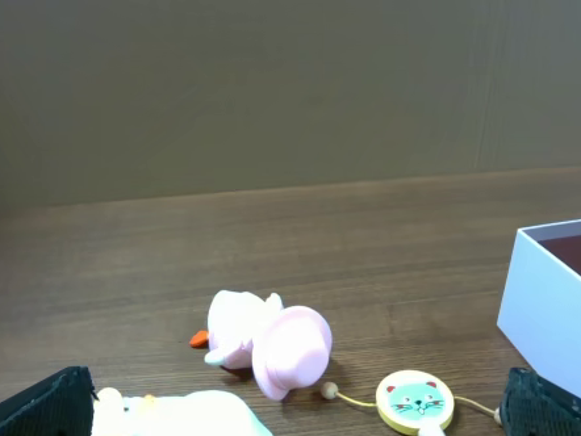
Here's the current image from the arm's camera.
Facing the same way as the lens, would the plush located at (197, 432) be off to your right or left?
left
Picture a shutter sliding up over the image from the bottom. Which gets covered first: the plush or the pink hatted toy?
the plush
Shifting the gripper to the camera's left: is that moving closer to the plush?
yes
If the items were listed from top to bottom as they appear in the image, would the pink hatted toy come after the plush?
no
